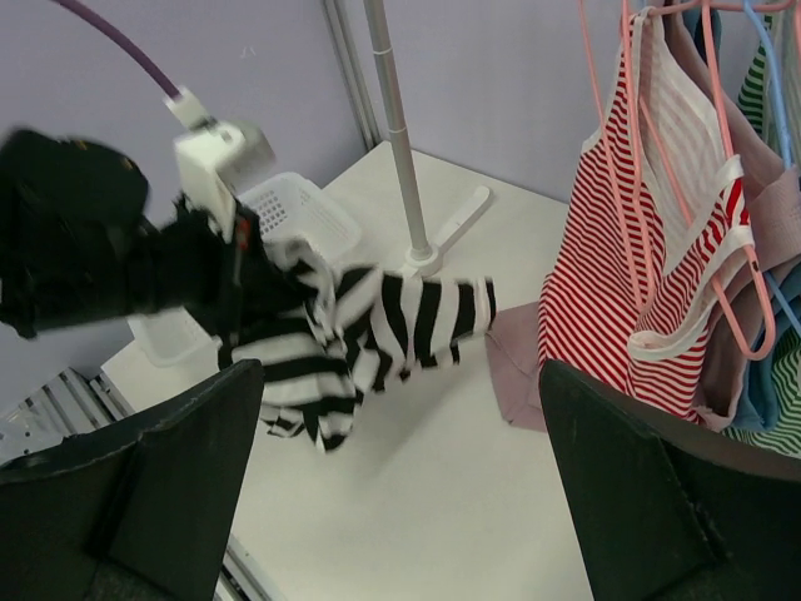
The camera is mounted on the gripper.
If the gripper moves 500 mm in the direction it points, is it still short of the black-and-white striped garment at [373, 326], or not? No
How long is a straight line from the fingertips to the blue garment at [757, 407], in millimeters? 373 mm
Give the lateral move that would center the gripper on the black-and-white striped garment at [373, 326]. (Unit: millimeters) Left by 26 mm
